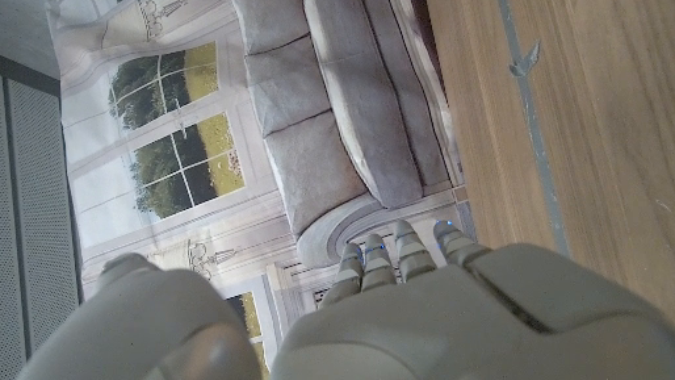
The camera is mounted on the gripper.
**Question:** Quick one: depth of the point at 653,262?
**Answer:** 16.5cm.

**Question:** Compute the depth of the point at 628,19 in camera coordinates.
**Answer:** It's 15.8cm away.

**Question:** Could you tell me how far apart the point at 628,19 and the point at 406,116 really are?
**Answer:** Roughly 40.9cm in a straight line.

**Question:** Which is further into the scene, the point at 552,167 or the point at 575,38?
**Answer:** The point at 552,167 lies farther out.

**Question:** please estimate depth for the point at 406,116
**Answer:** Roughly 56.4cm from the viewpoint.

